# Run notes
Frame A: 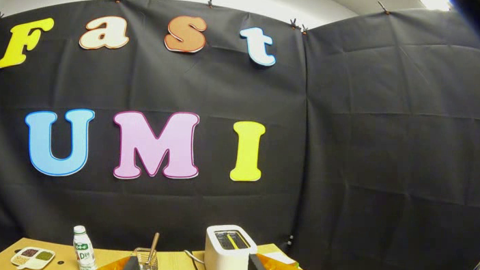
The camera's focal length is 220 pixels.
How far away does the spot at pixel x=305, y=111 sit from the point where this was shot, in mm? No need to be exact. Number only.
1230
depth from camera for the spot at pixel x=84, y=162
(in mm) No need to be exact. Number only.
728
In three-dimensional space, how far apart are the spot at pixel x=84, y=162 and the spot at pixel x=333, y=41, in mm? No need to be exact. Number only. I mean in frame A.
1525
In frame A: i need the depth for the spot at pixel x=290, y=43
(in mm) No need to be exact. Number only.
1281
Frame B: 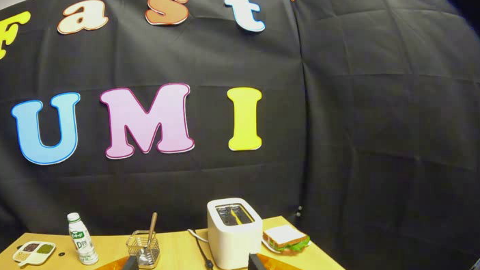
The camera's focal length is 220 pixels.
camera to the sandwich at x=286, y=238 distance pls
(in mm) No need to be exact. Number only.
601
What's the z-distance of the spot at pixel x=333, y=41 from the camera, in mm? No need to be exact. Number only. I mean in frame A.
1164
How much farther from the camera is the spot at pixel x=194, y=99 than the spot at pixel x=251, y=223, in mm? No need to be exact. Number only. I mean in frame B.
363
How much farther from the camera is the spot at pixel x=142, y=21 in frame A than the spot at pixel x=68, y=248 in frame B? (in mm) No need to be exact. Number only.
372
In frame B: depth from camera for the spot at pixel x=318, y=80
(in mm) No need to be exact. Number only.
1093
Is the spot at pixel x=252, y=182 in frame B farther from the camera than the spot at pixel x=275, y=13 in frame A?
No
